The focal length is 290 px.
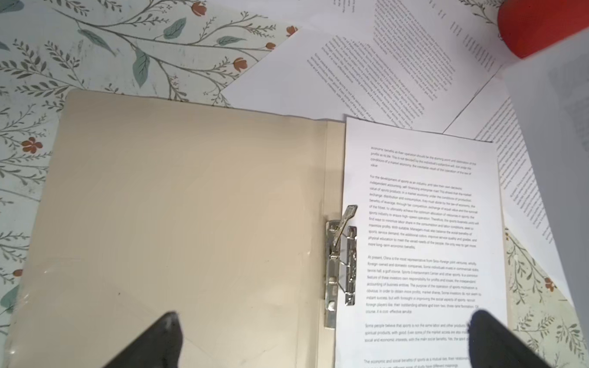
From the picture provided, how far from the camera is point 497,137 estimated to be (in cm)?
36.3

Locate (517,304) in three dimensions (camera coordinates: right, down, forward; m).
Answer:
(0.270, 0.136, 0.336)

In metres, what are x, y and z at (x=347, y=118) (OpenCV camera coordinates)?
(0.063, -0.072, 0.334)

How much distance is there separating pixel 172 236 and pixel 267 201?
93mm

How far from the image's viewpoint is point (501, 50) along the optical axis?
0.384 m

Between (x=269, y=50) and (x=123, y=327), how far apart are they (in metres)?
0.290

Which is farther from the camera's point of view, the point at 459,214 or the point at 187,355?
the point at 459,214

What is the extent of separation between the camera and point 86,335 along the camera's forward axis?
0.907 feet

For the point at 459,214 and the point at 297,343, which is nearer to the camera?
the point at 297,343

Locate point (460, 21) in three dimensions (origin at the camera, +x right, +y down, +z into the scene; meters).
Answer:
(0.237, -0.217, 0.379)

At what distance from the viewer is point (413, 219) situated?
1.080ft

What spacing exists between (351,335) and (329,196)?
13.3cm

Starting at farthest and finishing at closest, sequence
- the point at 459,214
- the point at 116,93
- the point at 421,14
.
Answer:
the point at 421,14
the point at 459,214
the point at 116,93

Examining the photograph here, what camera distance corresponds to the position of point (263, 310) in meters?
0.297

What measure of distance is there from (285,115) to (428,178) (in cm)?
18.4

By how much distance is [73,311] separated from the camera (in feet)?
0.910

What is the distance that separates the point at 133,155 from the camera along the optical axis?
0.980ft

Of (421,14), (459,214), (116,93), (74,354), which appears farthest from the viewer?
(421,14)

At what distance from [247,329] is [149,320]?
0.281ft

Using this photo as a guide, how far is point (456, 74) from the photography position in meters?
0.366

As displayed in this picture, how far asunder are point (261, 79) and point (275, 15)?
0.262 ft

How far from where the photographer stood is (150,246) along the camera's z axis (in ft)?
0.955
